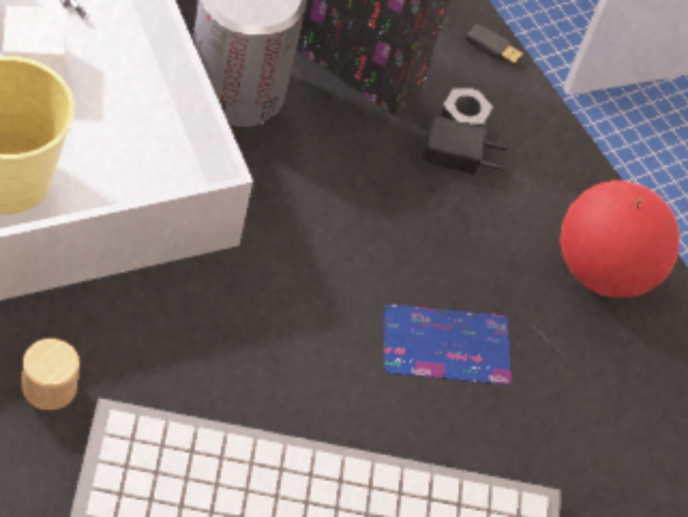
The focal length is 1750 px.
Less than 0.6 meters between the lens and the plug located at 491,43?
No
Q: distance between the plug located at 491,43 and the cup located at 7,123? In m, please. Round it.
0.4 meters
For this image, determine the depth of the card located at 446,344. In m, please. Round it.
1.2 meters
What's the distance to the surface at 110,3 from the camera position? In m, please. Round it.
1.3 meters
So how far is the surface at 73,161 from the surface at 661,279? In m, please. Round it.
0.4 meters
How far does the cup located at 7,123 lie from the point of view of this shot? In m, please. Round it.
1.2 meters
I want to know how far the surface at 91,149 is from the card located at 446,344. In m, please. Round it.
0.3 meters
